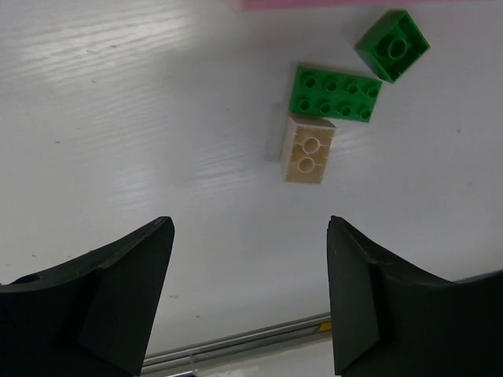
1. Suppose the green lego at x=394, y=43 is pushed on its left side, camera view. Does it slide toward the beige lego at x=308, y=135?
No.
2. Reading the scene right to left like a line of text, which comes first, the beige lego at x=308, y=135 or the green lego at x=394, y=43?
The green lego.
